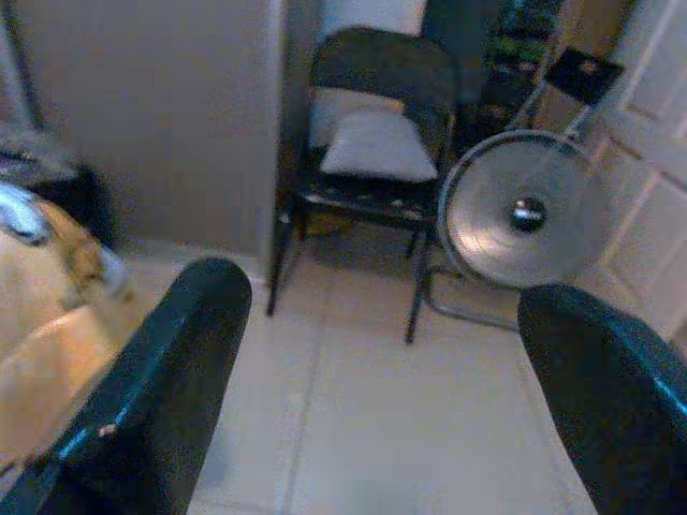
Input: Please tell me the depth of pixel 23,171 as seen from the camera.
Output: 1.009 m, roughly.
Input: Please tell me the depth of pixel 424,265 as seen from the camera.
Output: 1.124 m, roughly.
Input: Please tell me the depth of pixel 567,320 as seen from the camera.
Output: 0.087 m, roughly.
